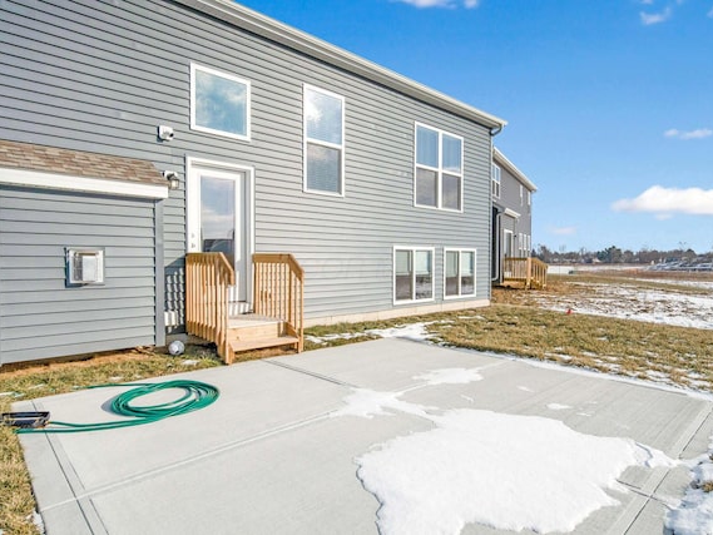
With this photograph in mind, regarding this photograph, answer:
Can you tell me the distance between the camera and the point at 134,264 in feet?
15.4

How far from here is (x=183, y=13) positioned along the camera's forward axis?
217 inches

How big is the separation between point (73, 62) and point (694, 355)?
28.3 ft

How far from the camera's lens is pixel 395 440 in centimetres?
271

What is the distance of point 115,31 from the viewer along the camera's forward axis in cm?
497

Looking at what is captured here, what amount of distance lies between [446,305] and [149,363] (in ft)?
22.0

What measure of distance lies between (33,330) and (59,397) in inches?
41.7

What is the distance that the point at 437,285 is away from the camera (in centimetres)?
941

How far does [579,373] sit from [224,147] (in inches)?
214

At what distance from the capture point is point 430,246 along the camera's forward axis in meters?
9.19

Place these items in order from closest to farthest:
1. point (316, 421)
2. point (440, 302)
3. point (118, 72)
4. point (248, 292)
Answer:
point (316, 421) → point (118, 72) → point (248, 292) → point (440, 302)

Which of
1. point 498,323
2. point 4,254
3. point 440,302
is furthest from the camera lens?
point 440,302

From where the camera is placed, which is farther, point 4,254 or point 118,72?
point 118,72

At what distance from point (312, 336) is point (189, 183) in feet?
9.38

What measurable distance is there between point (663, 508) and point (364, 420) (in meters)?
1.81

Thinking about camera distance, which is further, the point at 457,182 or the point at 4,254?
the point at 457,182

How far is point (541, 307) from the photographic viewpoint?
1061 cm

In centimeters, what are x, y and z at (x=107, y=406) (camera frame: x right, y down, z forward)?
(-203, 113, 329)

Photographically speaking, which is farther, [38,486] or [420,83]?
[420,83]

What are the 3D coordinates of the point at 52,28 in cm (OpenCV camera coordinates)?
(-343, -269, 456)

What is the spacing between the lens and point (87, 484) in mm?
2154

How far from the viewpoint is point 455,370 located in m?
4.53

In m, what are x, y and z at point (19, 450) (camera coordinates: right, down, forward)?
(-2.07, 1.13, 2.49)
